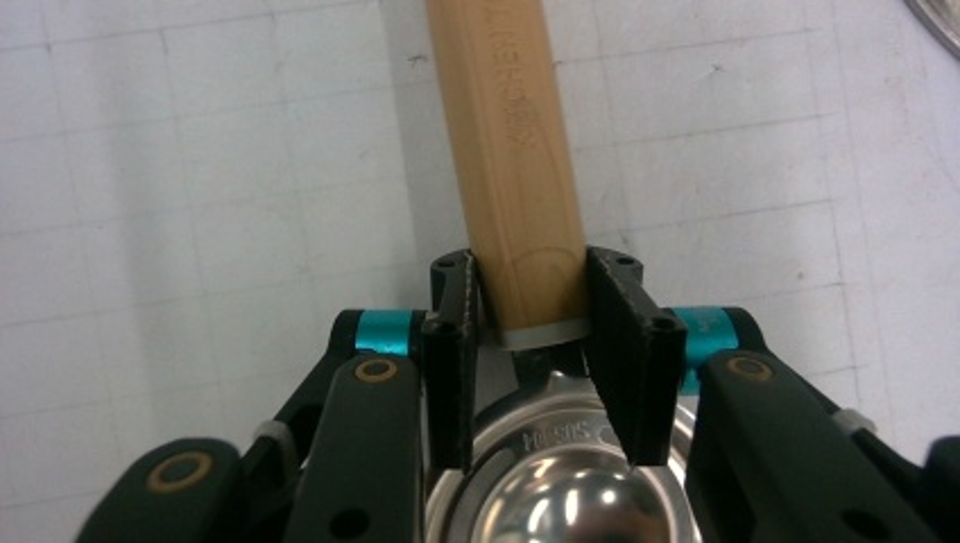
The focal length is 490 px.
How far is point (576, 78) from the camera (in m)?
0.109
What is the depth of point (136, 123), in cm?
10.6
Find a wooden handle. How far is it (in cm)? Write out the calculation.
Pixel: (492, 41)
Edges: (459, 178), (568, 158)
Apparent size = √((568 - 459)² + (178 - 158)²) = 111 px
Real size ≈ 1.9 cm
Depth = focal length · real size / apparent size = 490 · 1.9 / 111 = 8.4 cm
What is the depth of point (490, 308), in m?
0.086
